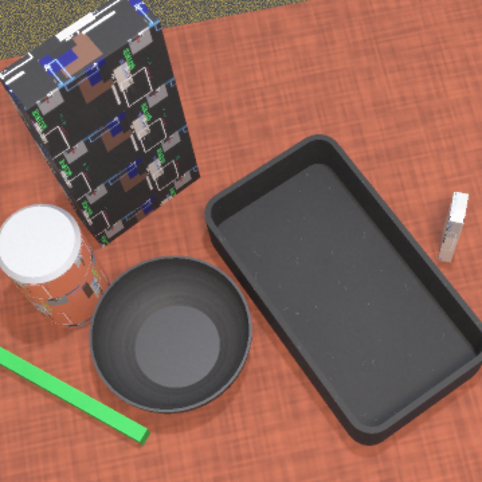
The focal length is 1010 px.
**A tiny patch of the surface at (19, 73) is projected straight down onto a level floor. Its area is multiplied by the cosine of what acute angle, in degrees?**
0

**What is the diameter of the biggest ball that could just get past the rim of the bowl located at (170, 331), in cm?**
12.8

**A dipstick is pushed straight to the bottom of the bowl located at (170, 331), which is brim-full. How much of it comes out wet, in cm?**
4.3

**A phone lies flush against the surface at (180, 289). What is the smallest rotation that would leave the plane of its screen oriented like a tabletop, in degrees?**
41

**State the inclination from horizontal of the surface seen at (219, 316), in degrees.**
37

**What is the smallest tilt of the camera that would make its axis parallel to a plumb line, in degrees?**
22

